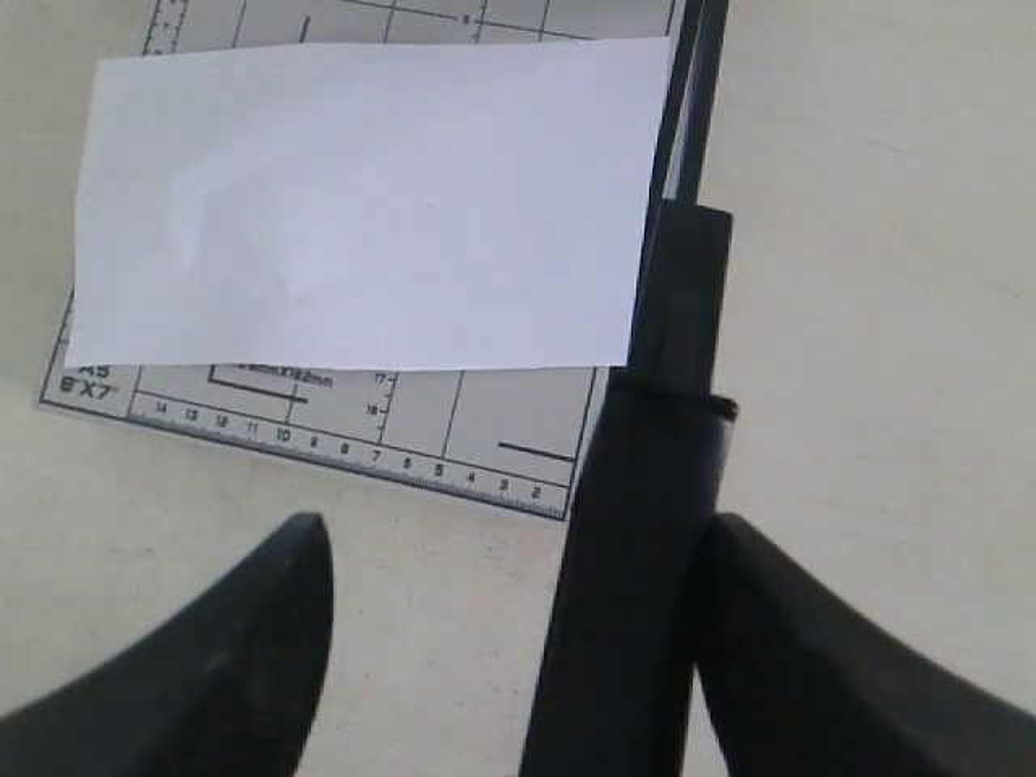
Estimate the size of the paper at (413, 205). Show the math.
Real size ~ 18.4 cm
Edge pixels: (76, 211), (644, 202)
Size in the image = sqrt((644 - 76)**2 + (211 - 202)**2) = 568 px
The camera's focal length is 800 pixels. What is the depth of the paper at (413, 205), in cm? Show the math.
Depth = focal length * real size / size in the image = 800 * 18.4 / 568 = 25.9 cm
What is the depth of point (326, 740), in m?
0.270
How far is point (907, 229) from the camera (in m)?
0.275
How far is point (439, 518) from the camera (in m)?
0.276
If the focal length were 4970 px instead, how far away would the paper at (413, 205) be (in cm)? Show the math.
Depth = focal length * real size / size in the image = 4970 * 18.4 / 568 = 161.0 cm
